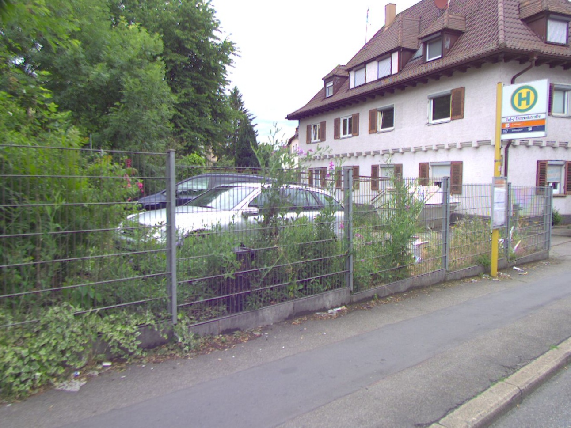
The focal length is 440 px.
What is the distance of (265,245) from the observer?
16.1ft

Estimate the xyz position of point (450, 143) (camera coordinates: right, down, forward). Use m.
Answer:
(6.91, -2.86, 18.94)

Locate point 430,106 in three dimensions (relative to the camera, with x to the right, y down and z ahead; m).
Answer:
(6.45, -4.65, 20.01)

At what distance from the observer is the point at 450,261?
7.40 m

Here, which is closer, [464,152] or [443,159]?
[464,152]

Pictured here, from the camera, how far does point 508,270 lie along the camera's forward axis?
338 inches

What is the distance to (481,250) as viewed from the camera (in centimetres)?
846

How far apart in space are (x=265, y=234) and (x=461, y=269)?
4.31 meters

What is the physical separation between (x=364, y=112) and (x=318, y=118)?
5487 mm

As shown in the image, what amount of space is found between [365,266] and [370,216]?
43.0 inches

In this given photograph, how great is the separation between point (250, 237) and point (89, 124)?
9.60 meters

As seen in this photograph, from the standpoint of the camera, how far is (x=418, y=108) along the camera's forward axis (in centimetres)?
2067

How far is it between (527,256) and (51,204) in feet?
30.3

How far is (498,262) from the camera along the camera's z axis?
857cm

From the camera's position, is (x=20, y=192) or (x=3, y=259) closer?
(x=3, y=259)

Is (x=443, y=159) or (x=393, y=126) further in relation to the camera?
(x=393, y=126)

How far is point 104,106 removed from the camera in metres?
12.5

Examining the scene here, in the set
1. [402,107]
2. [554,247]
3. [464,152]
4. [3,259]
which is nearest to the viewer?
[3,259]

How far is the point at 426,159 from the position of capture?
2052cm

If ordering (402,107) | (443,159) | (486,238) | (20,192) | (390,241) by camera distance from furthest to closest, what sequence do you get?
(402,107)
(443,159)
(486,238)
(390,241)
(20,192)

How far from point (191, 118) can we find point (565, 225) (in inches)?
795

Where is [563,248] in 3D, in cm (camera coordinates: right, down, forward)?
(753, 88, 1256)

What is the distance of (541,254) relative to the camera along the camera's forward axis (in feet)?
33.6
